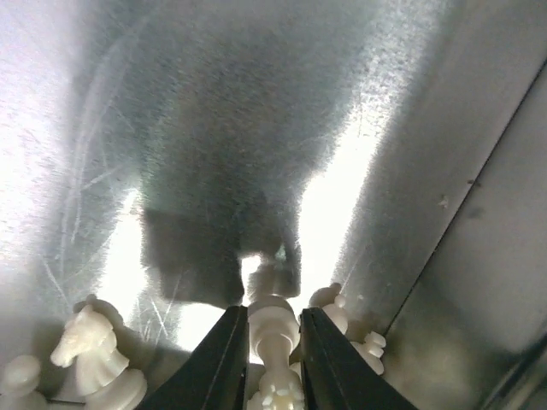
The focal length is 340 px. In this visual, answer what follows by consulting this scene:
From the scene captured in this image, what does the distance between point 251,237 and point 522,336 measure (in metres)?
0.068

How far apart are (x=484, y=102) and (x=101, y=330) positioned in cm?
12.3

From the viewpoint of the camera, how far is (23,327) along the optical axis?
9.7 cm

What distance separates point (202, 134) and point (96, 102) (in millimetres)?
25

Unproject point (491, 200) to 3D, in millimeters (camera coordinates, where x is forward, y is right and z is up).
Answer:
(96, 64, 2)

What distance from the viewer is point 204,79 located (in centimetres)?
7.7

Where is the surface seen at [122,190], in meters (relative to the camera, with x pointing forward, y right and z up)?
(0.085, -0.038, 0.004)

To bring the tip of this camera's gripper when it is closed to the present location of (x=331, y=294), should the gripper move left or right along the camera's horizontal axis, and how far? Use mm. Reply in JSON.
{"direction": "right", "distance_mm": 18}

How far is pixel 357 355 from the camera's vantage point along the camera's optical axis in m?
0.065

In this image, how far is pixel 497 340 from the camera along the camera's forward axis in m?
0.079

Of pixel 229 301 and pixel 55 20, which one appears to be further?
pixel 229 301

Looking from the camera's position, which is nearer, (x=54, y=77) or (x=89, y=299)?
(x=54, y=77)

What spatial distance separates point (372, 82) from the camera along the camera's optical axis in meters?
0.082

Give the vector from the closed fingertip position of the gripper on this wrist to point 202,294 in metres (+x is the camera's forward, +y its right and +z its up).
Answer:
(0.005, -0.022, 0.008)

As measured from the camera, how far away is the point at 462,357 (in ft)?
0.285

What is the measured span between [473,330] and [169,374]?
9.2 centimetres

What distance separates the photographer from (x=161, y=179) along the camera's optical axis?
85 millimetres

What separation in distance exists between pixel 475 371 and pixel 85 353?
0.339 ft

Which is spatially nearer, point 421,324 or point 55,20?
point 55,20

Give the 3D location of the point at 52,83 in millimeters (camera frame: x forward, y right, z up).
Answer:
(73, -48, 27)

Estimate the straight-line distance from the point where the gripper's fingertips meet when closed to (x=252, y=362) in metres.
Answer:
0.018

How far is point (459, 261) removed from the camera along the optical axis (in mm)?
98

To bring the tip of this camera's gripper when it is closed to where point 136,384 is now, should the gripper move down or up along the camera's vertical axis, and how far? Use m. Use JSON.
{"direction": "down", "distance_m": 0.018}

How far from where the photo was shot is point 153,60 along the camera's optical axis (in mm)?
74

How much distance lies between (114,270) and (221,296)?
0.031 m
